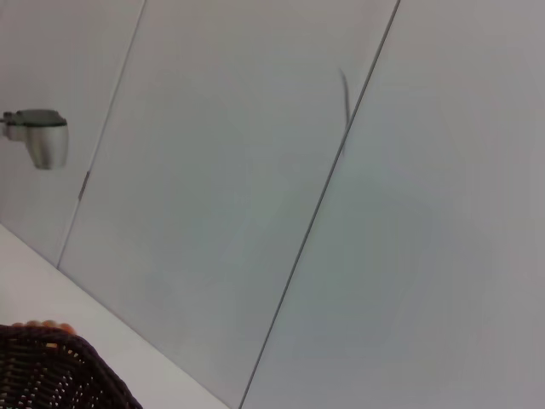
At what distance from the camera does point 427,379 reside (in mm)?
489

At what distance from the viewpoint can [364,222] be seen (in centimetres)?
54.5

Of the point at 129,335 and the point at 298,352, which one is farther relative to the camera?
the point at 129,335

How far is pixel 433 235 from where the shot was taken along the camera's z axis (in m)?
0.501

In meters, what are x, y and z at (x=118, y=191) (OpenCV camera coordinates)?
(-0.237, -0.022, 0.770)

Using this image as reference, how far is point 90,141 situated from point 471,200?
0.588 metres

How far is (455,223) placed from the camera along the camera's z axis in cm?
49.0

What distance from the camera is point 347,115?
0.568 meters

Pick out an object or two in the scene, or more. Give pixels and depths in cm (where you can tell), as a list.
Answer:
- small metal fitting (38, 137)
- grey panelled wall (256, 170): 63.1 cm

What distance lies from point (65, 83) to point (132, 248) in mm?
323

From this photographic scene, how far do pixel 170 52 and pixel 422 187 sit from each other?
0.417 meters

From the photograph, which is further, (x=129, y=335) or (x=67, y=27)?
(x=67, y=27)

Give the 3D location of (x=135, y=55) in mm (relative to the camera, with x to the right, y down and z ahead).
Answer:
(-211, -223, 772)

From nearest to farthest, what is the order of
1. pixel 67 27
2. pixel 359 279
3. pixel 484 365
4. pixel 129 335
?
pixel 484 365 → pixel 359 279 → pixel 129 335 → pixel 67 27

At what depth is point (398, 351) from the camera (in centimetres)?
50.9

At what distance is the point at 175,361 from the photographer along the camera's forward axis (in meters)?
0.674

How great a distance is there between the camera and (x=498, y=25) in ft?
1.597

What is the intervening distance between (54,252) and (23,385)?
457 mm
